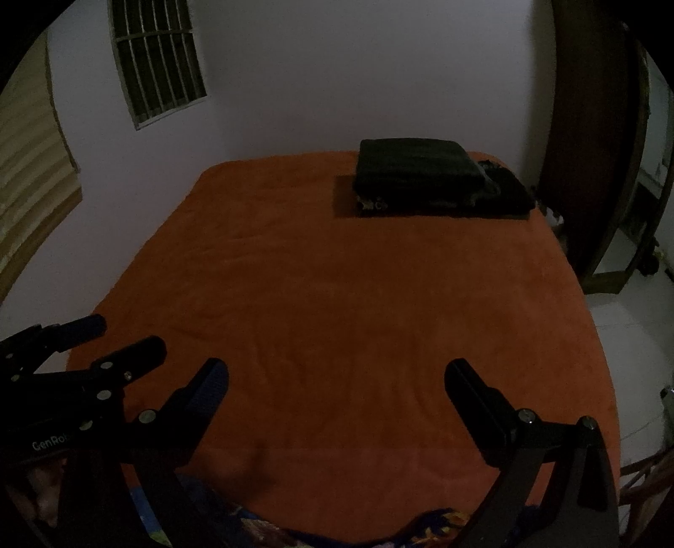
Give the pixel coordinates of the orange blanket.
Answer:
(337, 295)

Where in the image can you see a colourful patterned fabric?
[274, 531]

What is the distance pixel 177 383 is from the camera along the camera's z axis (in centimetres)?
31.3

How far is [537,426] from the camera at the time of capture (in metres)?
0.058

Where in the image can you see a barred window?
(155, 63)
